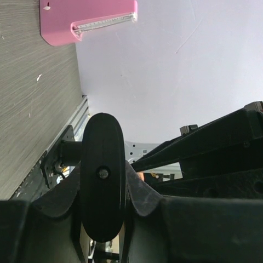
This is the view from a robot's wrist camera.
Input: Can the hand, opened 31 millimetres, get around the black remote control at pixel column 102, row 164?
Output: Yes.
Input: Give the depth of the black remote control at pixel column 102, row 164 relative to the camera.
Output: Approx. 7.6 centimetres.
